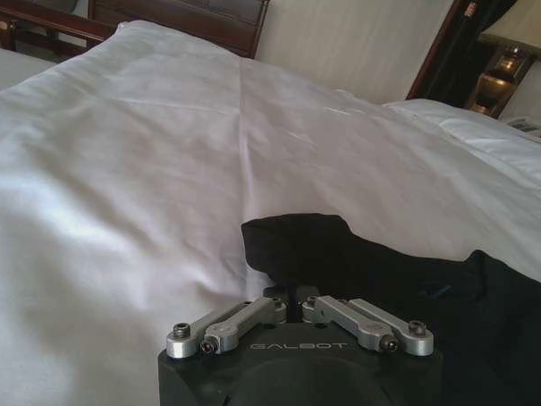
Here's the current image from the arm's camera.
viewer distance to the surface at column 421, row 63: 3291 millimeters
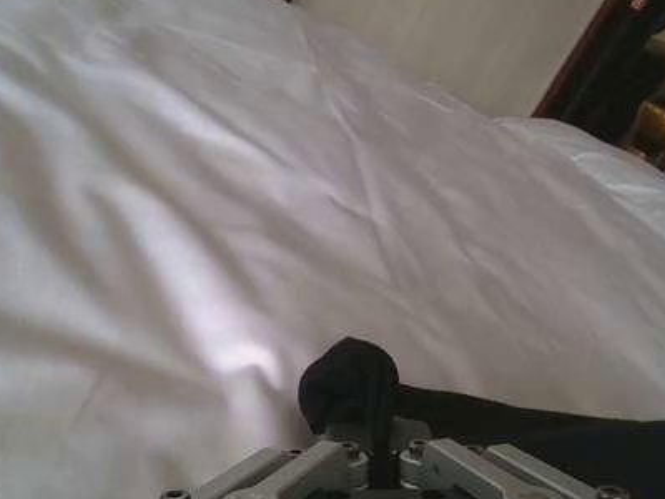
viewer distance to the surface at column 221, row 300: 254 millimeters
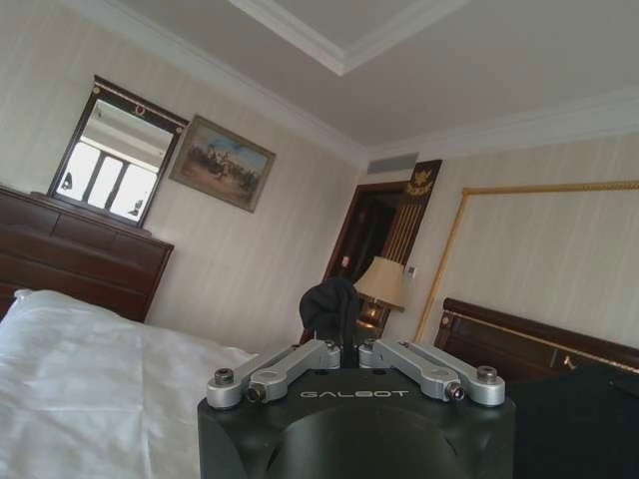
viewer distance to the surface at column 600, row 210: 2000 millimeters
